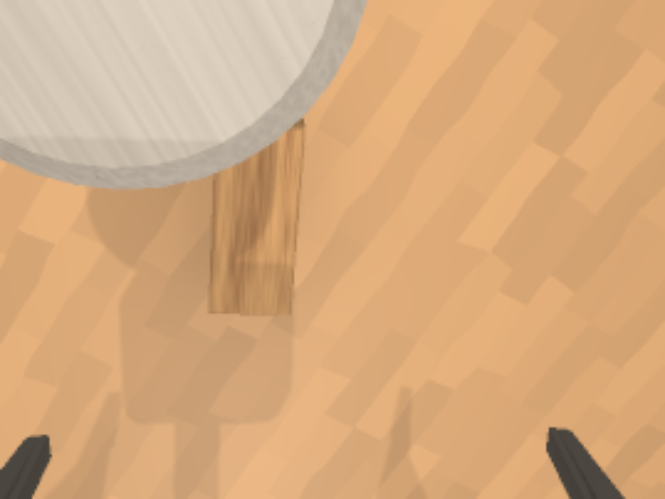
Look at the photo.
closer: the block at (258, 228) or the spot at pixel (63, 453): The block at (258, 228)
spatial distance the block at (258, 228) to the spot at pixel (63, 453): 11.7 cm
lens-to-spot at pixel (601, 381) distance: 26.5 cm
depth of the spot at pixel (542, 396): 26.5 cm
distance camera to the spot at pixel (337, 127): 21.0 cm
the spot at pixel (485, 58) camera range: 20.5 cm
the spot at pixel (137, 280) depth value: 22.6 cm
distance from camera to the spot at pixel (327, 149): 21.3 cm
